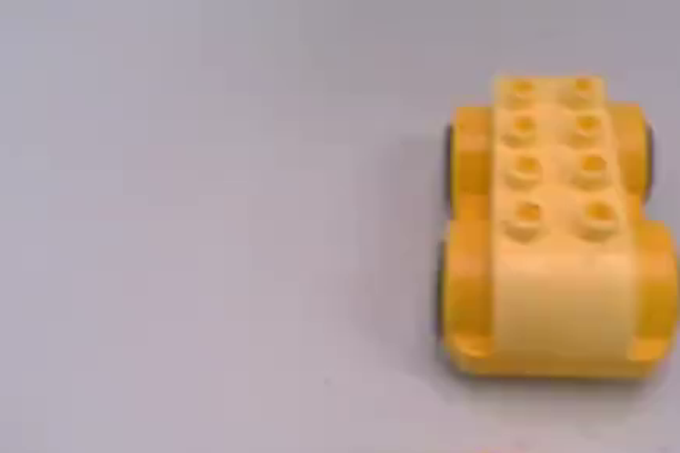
**Question:** Suppose you stand behind the camera facing the same way. Which shoulder, left or right, is the yellow block at (559, 274) closer to?
**Answer:** Right.

**Question:** Trimming one side off the image so that the yellow block at (559, 274) stays in, which side goes, the right or left?
**Answer:** Left.

